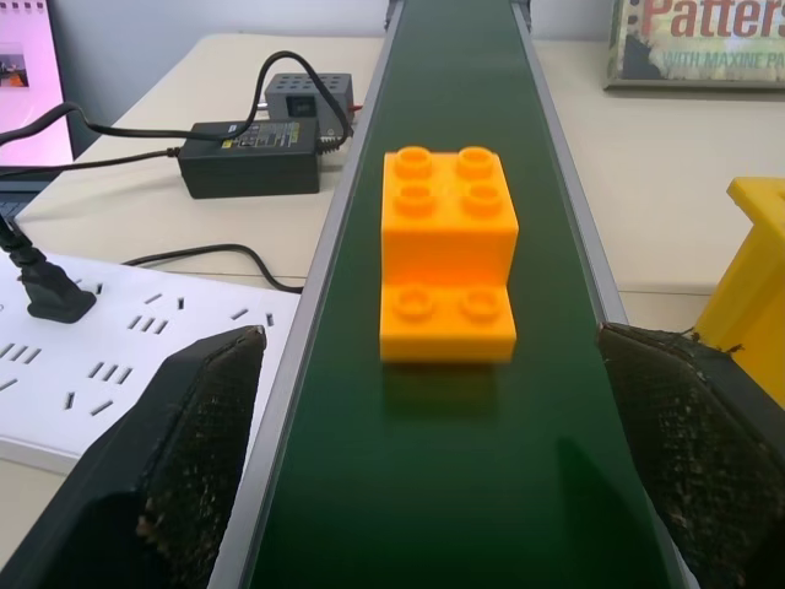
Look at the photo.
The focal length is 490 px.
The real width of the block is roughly 3.2 cm.
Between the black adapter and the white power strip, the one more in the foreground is the white power strip.
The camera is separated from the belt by 10.6 cm.
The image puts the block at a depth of 11.8 cm.
